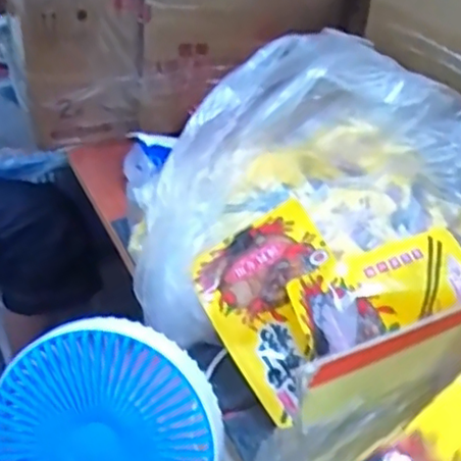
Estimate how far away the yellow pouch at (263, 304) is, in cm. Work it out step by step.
Edges: (193, 263), (292, 422)
True size ≈ 15.7 cm
Apparent size = √((292 − 193)² + (422 − 263)²) = 187 px
Focal length ≈ 660 px
Depth = focal length × true size / apparent size = 660 × 15.7 / 187 = 55.4 cm
